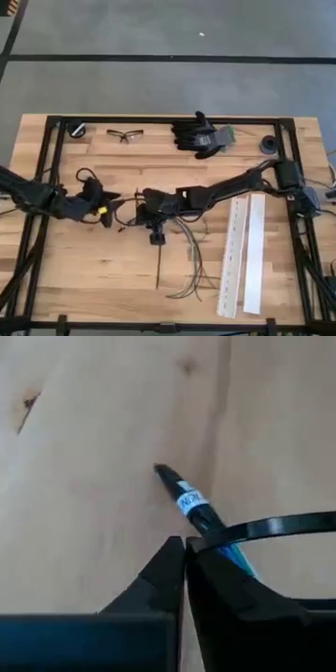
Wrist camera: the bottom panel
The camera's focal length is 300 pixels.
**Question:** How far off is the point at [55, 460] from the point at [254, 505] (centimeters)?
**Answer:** 12 cm

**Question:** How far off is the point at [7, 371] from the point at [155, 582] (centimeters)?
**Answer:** 22 cm

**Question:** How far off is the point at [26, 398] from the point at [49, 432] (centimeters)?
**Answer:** 4 cm

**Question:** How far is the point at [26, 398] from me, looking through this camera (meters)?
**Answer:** 0.21 m

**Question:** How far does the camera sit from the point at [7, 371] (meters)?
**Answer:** 0.22 m

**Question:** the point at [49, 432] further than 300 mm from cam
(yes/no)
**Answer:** no

